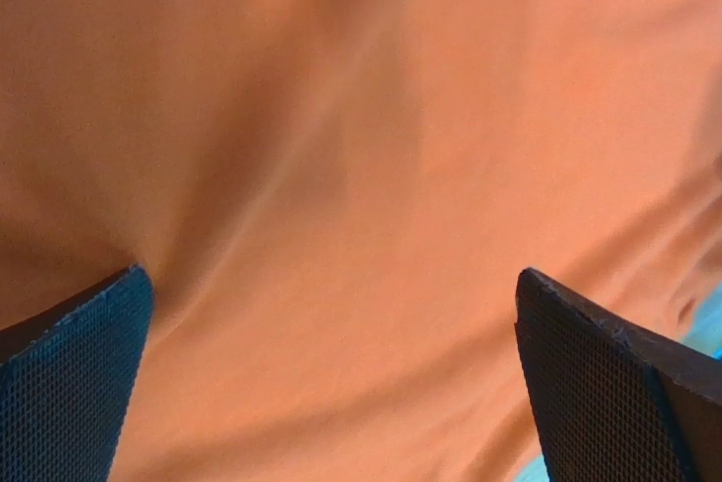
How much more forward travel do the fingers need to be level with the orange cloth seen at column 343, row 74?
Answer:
about 4.6 cm
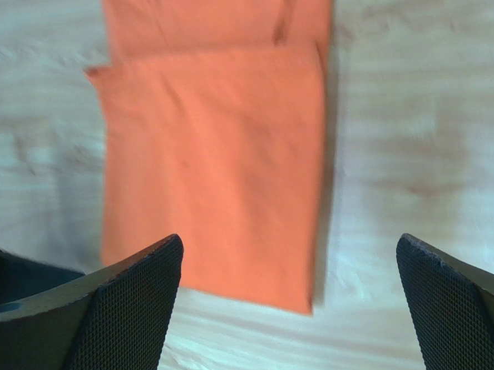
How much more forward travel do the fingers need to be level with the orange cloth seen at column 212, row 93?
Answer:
about 17.3 cm
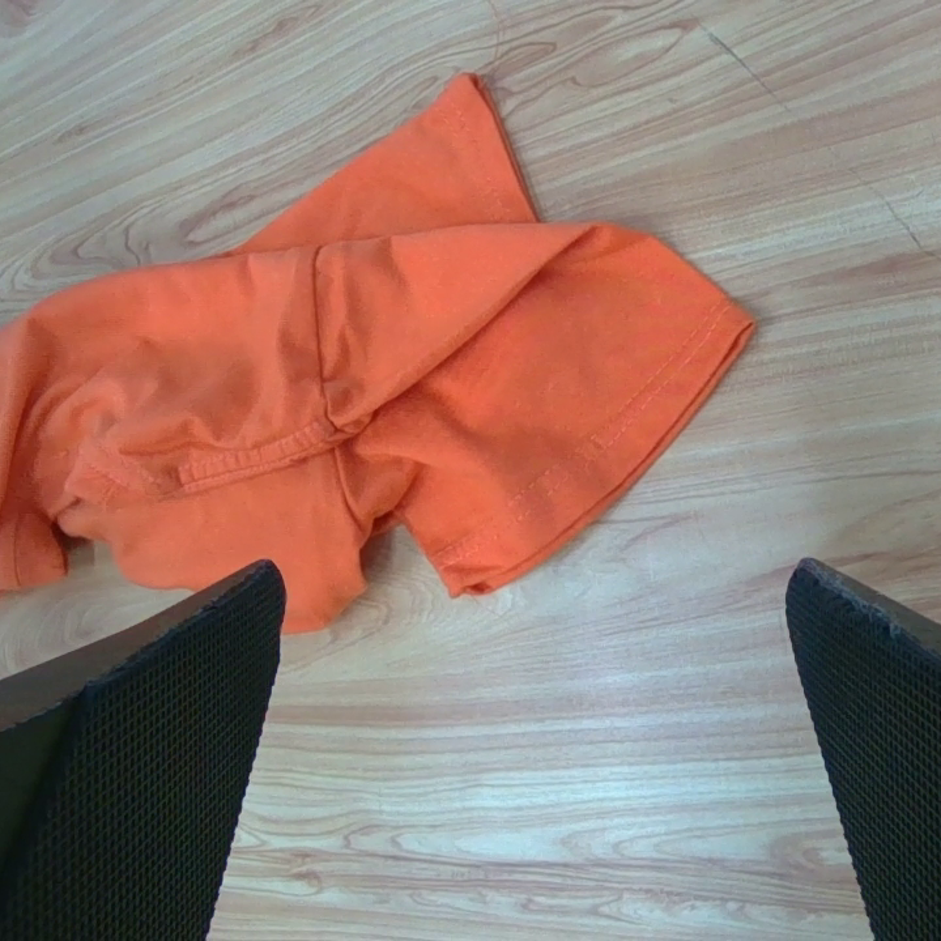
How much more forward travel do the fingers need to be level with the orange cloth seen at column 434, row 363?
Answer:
about 14.7 cm
